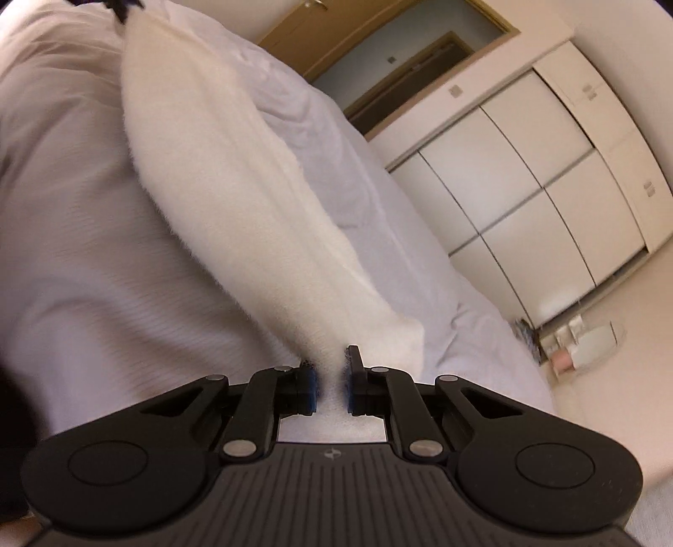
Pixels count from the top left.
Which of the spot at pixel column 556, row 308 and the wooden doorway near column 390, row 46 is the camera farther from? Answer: wooden doorway near column 390, row 46
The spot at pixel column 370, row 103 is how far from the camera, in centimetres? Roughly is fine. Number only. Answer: 306
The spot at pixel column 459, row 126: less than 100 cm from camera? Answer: No
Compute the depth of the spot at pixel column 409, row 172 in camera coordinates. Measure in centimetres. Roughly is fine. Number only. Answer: 215
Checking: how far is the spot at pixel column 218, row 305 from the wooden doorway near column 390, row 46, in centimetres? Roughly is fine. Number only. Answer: 378
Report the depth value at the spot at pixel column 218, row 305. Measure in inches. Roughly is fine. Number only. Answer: 8
